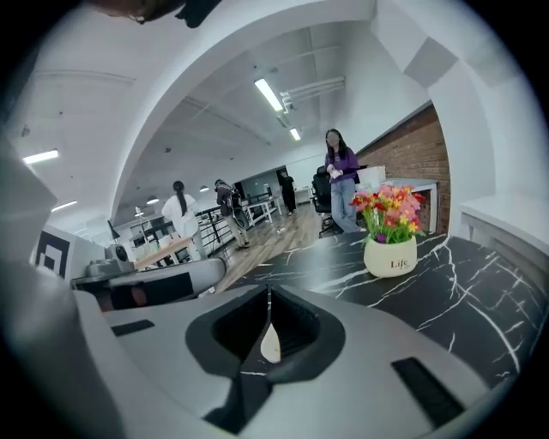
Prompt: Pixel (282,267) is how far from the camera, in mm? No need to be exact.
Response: 391 mm.

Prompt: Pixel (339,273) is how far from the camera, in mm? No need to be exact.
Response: 286 mm.

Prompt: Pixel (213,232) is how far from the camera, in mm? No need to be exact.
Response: 2892 mm.

